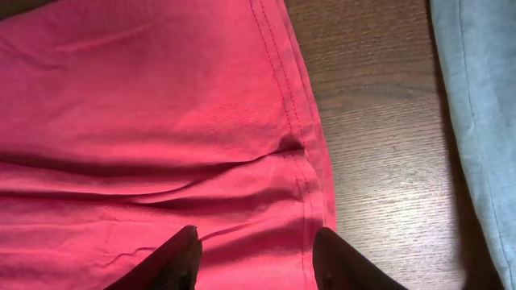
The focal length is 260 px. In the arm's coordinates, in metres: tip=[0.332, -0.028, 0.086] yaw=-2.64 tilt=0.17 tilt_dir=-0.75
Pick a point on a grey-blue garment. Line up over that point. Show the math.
Grey-blue garment: at (473, 22)
Spot straight below the gripper: (263, 157)
Offset right in the picture ~ 0.117 m
Offset up in the picture ~ 0.087 m
Picture right, in the arm's axes = (cos(yaw), sin(yaw)) = (cos(-2.64), sin(-2.64)) = (-0.877, -0.481)
Picture up, in the arm's axes = (-sin(yaw), cos(yaw)) = (0.481, -0.877)
Move = offset right * picture right + offset up * picture up = 0.117 * (-0.877, -0.481) + 0.087 * (0.481, -0.877) = (-0.061, -0.133) m
Target = tip + move = (0.332, -0.028) + (-0.061, -0.133) = (0.271, -0.161) m
Length of the move = sqrt((-0.061)**2 + (-0.133)**2) = 0.146 m
Already lined up (within 0.02 m)? 0.146 >= 0.02, so no
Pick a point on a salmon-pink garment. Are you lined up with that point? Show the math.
Salmon-pink garment: at (162, 139)
Spot straight below the gripper: (263, 157)
Offset right in the picture ~ -0.073 m
Offset up in the picture ~ 0.012 m
Picture right, in the arm's axes = (cos(yaw), sin(yaw)) = (cos(-2.64), sin(-2.64)) = (-0.877, -0.481)
Picture up, in the arm's axes = (-sin(yaw), cos(yaw)) = (0.481, -0.877)
Move = offset right * picture right + offset up * picture up = -0.073 * (-0.877, -0.481) + 0.012 * (0.481, -0.877) = (0.070, 0.025) m
Target = tip + move = (0.332, -0.028) + (0.070, 0.025) = (0.402, -0.003) m
Length of the move = sqrt(0.070**2 + 0.025**2) = 0.074 m
Lined up (within 0.02 m)? 0.074 >= 0.02, so no
